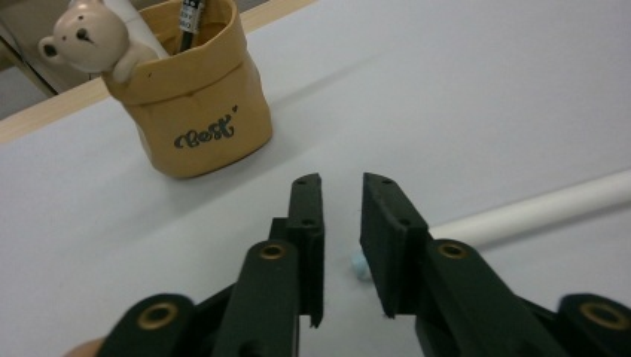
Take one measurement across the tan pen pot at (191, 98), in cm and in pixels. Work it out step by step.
Actual size ≈ 7.0 cm
Edge pixels: (139, 130), (253, 63)
Size in the image = √((253 - 139)² + (130 - 63)²) = 132 px
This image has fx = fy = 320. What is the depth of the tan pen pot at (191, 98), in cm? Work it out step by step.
Distance = focal length × actual size / size in the image = 320 × 7.0 / 132 = 17.0 cm
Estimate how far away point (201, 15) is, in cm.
17.9
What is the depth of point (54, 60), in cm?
13.3
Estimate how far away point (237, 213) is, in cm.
17.8
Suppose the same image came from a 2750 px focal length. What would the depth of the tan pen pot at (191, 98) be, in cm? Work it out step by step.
Distance = focal length × actual size / size in the image = 2750 × 7.0 / 132 = 145.8 cm
